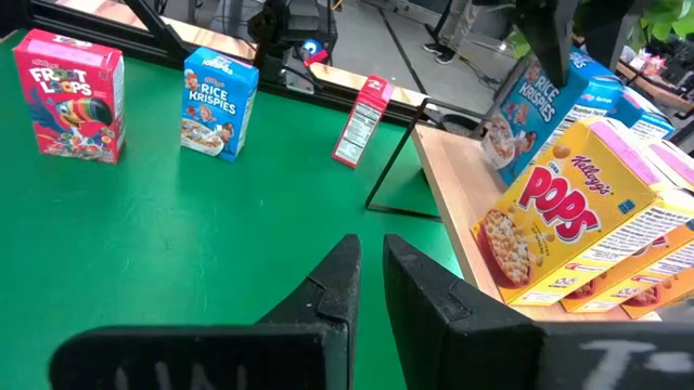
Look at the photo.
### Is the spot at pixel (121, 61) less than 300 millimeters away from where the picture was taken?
Nope

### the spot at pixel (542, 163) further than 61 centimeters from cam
Nope

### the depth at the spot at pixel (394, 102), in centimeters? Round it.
It's about 75 centimeters away.

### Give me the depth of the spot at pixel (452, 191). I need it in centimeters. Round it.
Roughly 34 centimeters from the viewpoint.

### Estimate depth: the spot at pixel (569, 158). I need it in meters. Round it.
Roughly 0.23 meters.

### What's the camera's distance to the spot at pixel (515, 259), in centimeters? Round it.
Maybe 26 centimeters.

